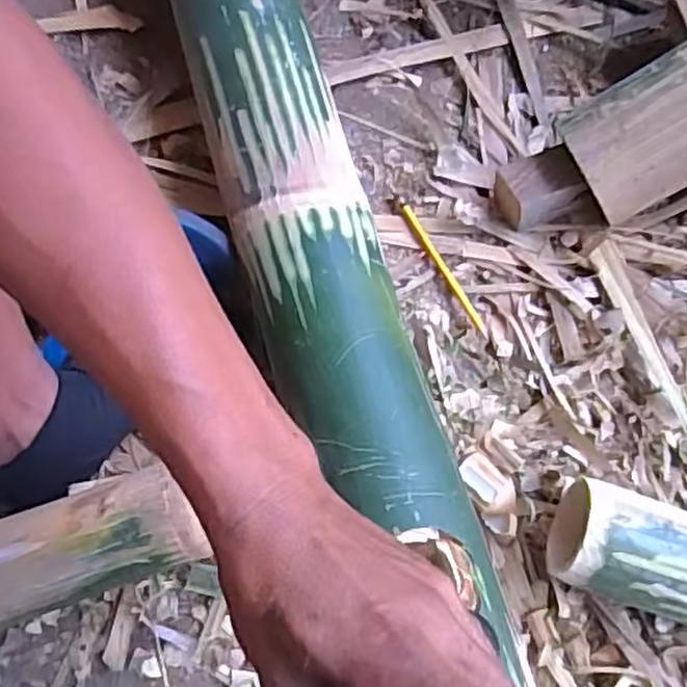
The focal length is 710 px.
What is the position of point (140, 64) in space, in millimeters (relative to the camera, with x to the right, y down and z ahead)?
(-194, -268, 706)

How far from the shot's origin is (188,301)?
27.2 centimetres

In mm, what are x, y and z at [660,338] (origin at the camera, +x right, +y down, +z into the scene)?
(267, -4, 588)

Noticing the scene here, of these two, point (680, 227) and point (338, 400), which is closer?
point (338, 400)

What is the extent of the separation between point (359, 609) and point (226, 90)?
1.451ft

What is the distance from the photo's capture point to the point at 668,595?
46.7cm

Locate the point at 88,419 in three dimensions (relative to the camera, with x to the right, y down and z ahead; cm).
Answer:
(-18.2, 5.5, 52.1)

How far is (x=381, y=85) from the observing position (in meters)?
0.68

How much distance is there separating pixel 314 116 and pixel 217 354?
1.113 ft

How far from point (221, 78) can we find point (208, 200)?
0.11 m

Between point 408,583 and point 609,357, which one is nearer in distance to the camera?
point 408,583

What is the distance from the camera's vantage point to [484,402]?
572mm

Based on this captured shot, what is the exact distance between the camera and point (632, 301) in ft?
1.96

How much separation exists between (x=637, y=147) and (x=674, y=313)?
0.454 ft

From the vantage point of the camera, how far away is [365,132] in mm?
671

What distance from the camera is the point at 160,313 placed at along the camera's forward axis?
263 millimetres

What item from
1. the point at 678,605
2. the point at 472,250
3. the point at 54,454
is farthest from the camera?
the point at 472,250

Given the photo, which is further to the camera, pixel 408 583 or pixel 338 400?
pixel 338 400

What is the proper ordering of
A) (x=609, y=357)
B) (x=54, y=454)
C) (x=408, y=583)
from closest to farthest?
(x=408, y=583), (x=54, y=454), (x=609, y=357)

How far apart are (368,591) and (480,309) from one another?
411mm

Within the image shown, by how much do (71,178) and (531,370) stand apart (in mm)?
425

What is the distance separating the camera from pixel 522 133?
67.6cm

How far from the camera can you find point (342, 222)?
52.7 cm
